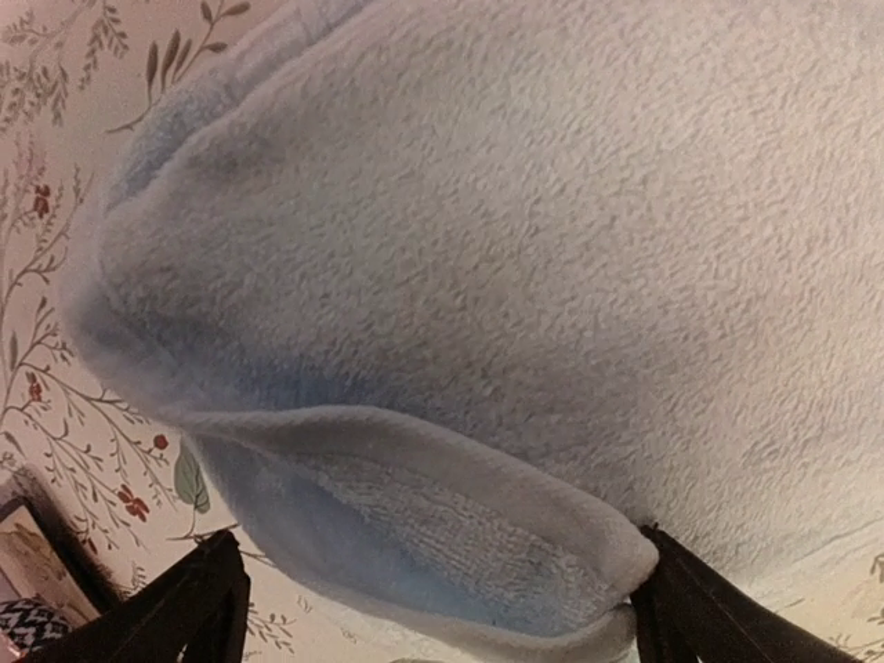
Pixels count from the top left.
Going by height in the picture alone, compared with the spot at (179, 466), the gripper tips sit lower.
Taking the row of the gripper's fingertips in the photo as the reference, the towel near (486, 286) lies above it.
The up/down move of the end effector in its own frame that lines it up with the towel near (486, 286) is 0.058 metres up.
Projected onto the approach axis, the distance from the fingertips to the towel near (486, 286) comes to 0.014 metres.
